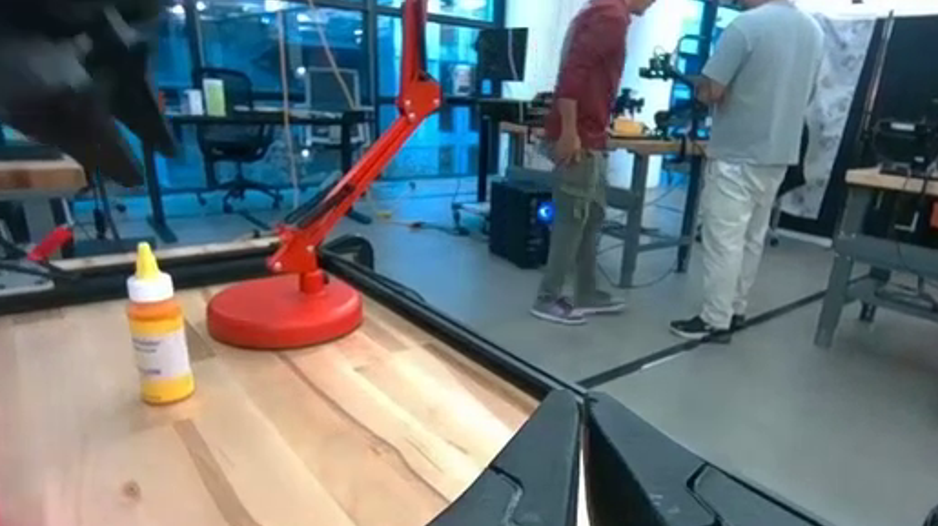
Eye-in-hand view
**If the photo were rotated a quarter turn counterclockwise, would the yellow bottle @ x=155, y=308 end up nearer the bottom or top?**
Bottom.

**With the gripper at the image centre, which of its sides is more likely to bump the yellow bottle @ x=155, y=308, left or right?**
Left.

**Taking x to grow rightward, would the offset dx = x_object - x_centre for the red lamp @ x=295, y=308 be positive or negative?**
Negative.

